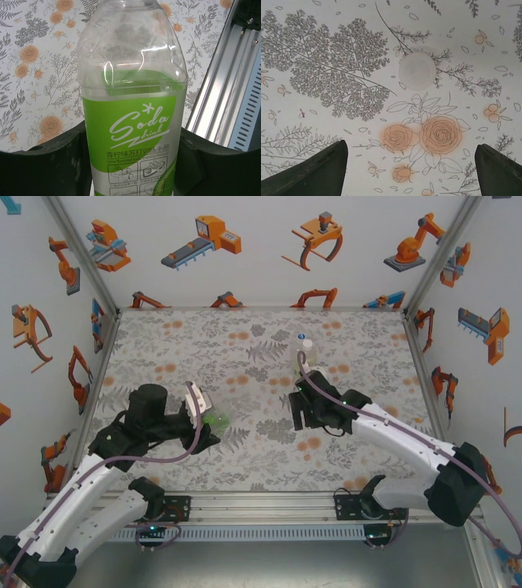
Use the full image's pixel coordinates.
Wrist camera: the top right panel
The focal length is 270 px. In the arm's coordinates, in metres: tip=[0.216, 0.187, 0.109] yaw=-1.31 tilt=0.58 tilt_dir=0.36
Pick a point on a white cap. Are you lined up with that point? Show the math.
White cap: pixel (417, 69)
Going straight down, the gripper lands at: (420, 103)
Error right in the image ≈ -0.002 m
Error up in the image ≈ 0.032 m
Image right, in the arm's axes = (cos(yaw), sin(yaw)) = (cos(-1.31), sin(-1.31)) = (0.258, -0.966)
Image up, in the arm's axes = (-sin(yaw), cos(yaw)) = (0.966, 0.258)
Move = error right × image right + error up × image up = -0.002 × (0.258, -0.966) + 0.032 × (0.966, 0.258) = (0.030, 0.010) m
Goal = tip + move = (0.216, 0.187) + (0.030, 0.010) = (0.246, 0.197) m
Distance to move = √(0.030² + 0.010²) = 0.032 m
Lined up (within 0.02 m)? 0.032 ≥ 0.02, so no
